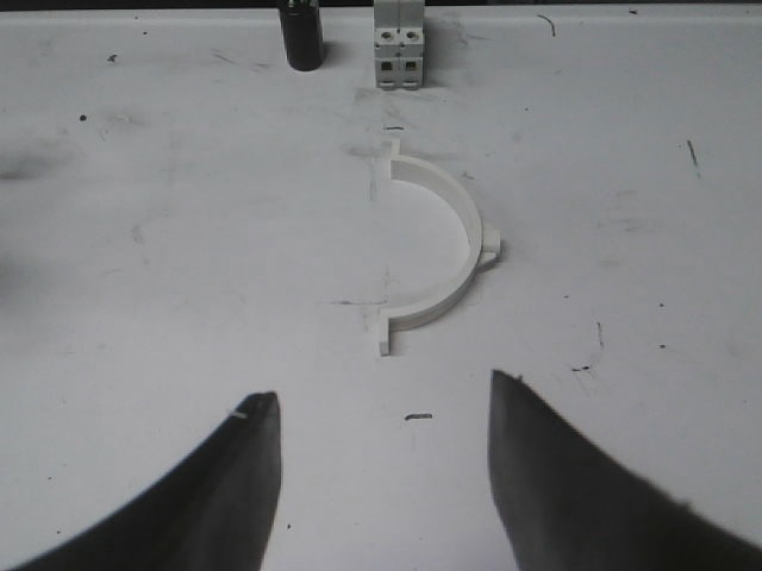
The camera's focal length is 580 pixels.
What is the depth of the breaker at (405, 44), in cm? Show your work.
Actual size ≈ 3.5 cm
Endpoints: (374, 44), (424, 44)
Size in the image = 424 - 374 = 50 px
Distance = focal length × actual size / size in the image = 580 × 3.5 / 50 = 40.6 cm
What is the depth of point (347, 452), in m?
0.319
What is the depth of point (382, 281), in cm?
37.1
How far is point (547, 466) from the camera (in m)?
0.085
